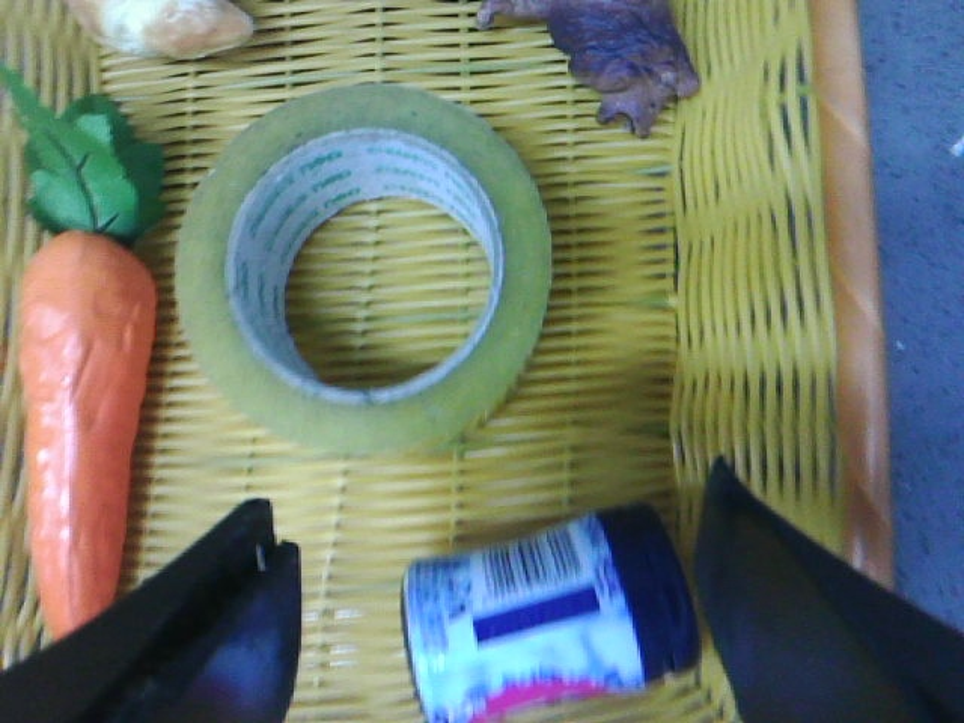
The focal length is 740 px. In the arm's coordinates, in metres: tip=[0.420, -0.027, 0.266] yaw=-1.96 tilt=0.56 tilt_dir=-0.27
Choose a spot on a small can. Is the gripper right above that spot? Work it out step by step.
Small can: at (574, 610)
Spot straight below the gripper: (525, 518)
Offset right in the picture ≈ 0.014 m
Offset up in the picture ≈ -0.023 m
Picture right, in the arm's axes = (cos(yaw), sin(yaw)) = (cos(-1.96), sin(-1.96)) = (-0.379, -0.925)
Picture up, in the arm's axes = (-sin(yaw), cos(yaw)) = (0.925, -0.379)
Move = offset right × picture right + offset up × picture up = 0.014 × (-0.379, -0.925) + (-0.023) × (0.925, -0.379) = (-0.027, -0.004) m
Goal = tip + move = (0.420, -0.027) + (-0.027, -0.004) = (0.393, -0.031) m
Distance to move = √((-0.027)² + (-0.004)²) = 0.027 m
Lined up (within 0.02 m)? 0.027 ≥ 0.02, so no
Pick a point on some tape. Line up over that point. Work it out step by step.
Tape: at (336, 149)
Spot straight below the gripper: (525, 518)
Offset right in the picture ≈ -0.053 m
Offset up in the picture ≈ 0.113 m
Picture right, in the arm's axes = (cos(yaw), sin(yaw)) = (cos(-1.96), sin(-1.96)) = (-0.379, -0.925)
Picture up, in the arm's axes = (-sin(yaw), cos(yaw)) = (0.925, -0.379)
Move = offset right × picture right + offset up × picture up = -0.053 × (-0.379, -0.925) + 0.113 × (0.925, -0.379) = (0.125, 0.006) m
Goal = tip + move = (0.420, -0.027) + (0.125, 0.006) = (0.545, -0.021) m
Distance to move = √(0.125² + 0.006²) = 0.125 m
Lined up already (within 0.02 m)? 0.125 ≥ 0.02, so no
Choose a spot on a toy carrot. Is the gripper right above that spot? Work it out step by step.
Toy carrot: at (88, 297)
Spot straight below the gripper: (525, 518)
Offset right in the picture ≈ -0.135 m
Offset up in the picture ≈ 0.072 m
Picture right, in the arm's axes = (cos(yaw), sin(yaw)) = (cos(-1.96), sin(-1.96)) = (-0.379, -0.925)
Picture up, in the arm's axes = (-sin(yaw), cos(yaw)) = (0.925, -0.379)
Move = offset right × picture right + offset up × picture up = -0.135 × (-0.379, -0.925) + 0.072 × (0.925, -0.379) = (0.118, 0.098) m
Goal = tip + move = (0.420, -0.027) + (0.118, 0.098) = (0.538, 0.071) m
Distance to move = √(0.118² + 0.098²) = 0.153 m
Lined up (within 0.02 m)? 0.153 ≥ 0.02, so no
